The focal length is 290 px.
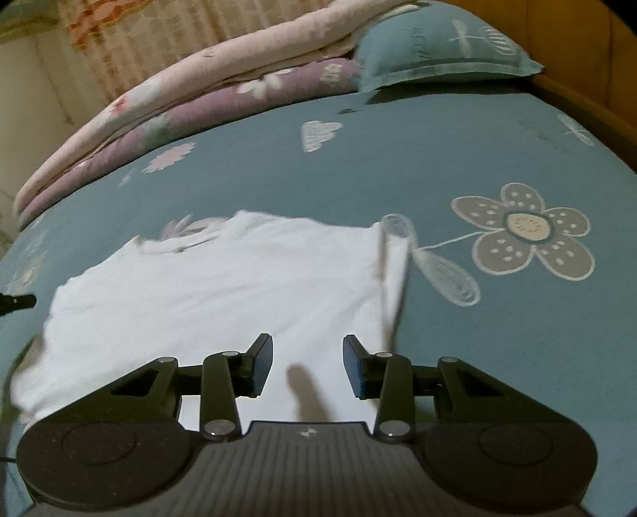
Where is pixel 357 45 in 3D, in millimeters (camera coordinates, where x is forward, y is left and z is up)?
(568, -124, 569)

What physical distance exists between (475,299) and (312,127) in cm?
42.7

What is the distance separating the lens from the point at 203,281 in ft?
0.917

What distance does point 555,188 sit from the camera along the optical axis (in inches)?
9.85

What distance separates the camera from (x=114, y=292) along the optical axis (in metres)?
0.316

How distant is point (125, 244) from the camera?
378 mm

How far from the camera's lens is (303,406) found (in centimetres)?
17.3

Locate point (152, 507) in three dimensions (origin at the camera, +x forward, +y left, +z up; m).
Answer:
(0.032, 0.025, -0.038)

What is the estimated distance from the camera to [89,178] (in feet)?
2.579

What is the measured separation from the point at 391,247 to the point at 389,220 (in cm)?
4.5

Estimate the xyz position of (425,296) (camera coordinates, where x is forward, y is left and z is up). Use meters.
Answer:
(0.214, -0.090, -0.017)

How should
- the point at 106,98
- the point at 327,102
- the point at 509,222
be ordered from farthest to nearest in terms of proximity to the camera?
1. the point at 106,98
2. the point at 327,102
3. the point at 509,222

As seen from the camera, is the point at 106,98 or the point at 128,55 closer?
the point at 128,55

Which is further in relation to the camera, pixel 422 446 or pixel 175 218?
pixel 175 218

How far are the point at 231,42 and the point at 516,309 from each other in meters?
0.824

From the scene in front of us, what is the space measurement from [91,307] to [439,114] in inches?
24.28

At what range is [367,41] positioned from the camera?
1.719 ft

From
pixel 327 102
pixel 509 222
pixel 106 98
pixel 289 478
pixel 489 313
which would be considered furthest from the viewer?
pixel 106 98

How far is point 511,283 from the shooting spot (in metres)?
0.197

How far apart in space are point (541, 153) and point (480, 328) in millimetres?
318

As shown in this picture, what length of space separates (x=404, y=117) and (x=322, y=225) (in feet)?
1.005

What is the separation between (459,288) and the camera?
210 mm

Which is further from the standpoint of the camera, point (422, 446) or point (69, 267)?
point (69, 267)
